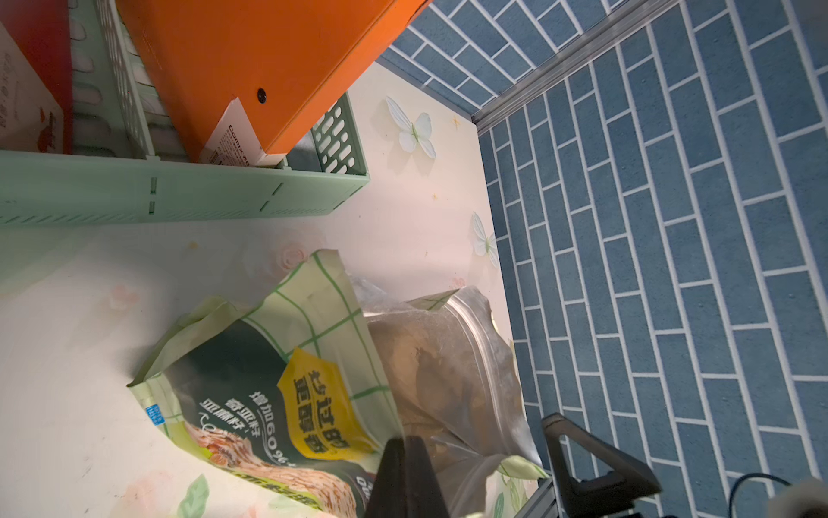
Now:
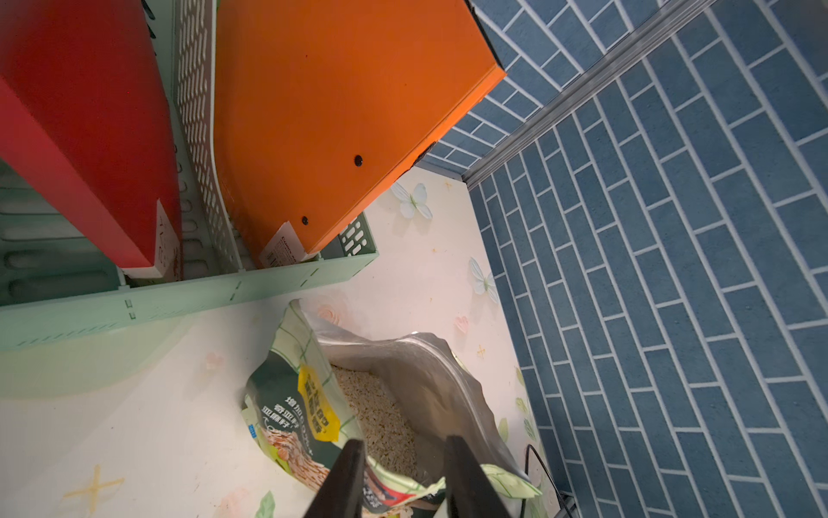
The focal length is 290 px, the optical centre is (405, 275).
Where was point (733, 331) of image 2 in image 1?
[767, 320]
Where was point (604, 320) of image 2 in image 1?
[616, 297]
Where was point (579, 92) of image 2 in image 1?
[629, 18]
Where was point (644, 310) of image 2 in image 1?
[665, 289]
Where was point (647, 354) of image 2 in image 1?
[659, 337]
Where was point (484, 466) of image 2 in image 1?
on the gripper
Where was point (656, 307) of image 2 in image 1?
[679, 287]
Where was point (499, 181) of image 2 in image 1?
[514, 127]
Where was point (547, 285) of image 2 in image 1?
[555, 253]
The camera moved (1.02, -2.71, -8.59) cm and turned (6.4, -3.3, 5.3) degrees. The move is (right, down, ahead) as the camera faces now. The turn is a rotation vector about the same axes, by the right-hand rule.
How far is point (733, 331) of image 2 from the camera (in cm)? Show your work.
Match in image 1: (767, 320)
Lens distortion: small
Corrected for the turn = (767, 320) rotated by (-6.4, 3.3, -5.3) degrees = (825, 321)
Shift in x = 825 - 733 = 92 px
Pixels from centre = 825 - 405 = 420 px
Depth = (focal length × move right - pixels from centre × move ahead) / shift = (290 × 1.02 - 420 × (-8.59)) / 92 = (295.8 - (-3607.8)) / 92 = 3903.6 / 92 = 42.4 cm
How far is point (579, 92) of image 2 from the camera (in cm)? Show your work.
Match in image 1: (629, 18)
Lens distortion: small, but non-square pixels can throw off triangulation
Estimated depth ≈ 56.4 cm
